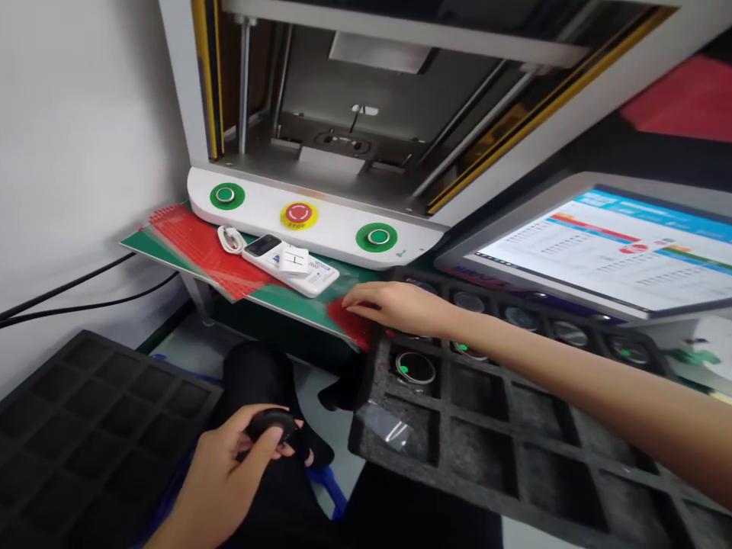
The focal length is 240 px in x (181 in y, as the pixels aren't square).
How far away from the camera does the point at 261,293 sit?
12.78 inches

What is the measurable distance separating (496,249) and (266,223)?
325 millimetres

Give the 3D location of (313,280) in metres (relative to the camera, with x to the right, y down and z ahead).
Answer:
(-0.069, 0.011, 0.344)

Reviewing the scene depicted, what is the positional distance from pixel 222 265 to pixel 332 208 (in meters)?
0.205

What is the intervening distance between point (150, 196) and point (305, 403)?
2.842ft

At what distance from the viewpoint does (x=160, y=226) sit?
31.7cm

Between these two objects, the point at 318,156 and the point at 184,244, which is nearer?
the point at 184,244

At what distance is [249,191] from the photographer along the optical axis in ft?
1.147

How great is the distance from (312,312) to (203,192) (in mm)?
310

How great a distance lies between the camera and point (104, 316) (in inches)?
14.48

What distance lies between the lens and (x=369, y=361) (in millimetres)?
320

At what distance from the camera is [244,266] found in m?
0.338

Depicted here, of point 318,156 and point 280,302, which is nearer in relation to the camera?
point 280,302

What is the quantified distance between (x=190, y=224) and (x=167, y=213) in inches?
2.45

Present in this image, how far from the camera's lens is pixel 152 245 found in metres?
0.293

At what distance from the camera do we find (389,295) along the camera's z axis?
0.945ft

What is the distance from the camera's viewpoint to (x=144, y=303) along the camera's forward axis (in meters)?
0.483

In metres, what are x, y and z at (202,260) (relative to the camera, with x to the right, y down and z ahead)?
(-0.240, -0.031, 0.315)

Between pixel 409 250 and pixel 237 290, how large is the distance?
0.876ft

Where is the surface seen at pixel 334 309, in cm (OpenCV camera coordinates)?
(-4.3, 6.7, 36.1)
